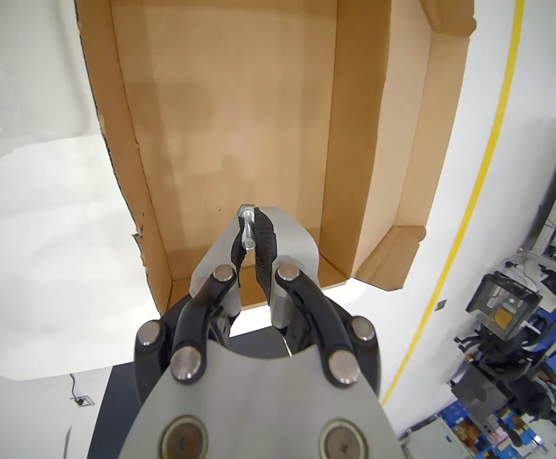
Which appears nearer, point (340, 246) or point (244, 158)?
point (244, 158)

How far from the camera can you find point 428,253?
1523 millimetres

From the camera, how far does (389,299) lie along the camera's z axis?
5.392 ft

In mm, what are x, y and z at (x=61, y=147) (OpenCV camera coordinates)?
(-185, -66, 178)

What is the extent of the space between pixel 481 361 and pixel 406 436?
10.474 ft

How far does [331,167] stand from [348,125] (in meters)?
0.050

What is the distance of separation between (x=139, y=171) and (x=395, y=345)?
8.574 feet

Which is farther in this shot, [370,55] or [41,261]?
[41,261]

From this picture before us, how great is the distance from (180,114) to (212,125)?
0.030 metres

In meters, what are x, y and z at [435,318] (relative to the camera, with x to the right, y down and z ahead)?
(1.658, 0.968, 1.978)

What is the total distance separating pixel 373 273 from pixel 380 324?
6.259ft

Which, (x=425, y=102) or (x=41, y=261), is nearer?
(x=41, y=261)

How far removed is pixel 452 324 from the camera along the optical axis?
2152 millimetres

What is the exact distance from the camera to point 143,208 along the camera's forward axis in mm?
189

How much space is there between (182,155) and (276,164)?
98mm

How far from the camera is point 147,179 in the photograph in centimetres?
20.7

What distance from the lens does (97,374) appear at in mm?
1185

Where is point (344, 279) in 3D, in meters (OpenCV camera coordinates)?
(0.093, 0.073, 0.258)

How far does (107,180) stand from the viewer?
0.202 meters

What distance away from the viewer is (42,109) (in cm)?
16.3

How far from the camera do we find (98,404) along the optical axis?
129.0 cm

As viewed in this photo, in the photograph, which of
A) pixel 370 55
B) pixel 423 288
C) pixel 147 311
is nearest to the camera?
pixel 370 55

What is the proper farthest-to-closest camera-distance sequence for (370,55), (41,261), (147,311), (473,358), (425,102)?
(473,358)
(425,102)
(147,311)
(41,261)
(370,55)
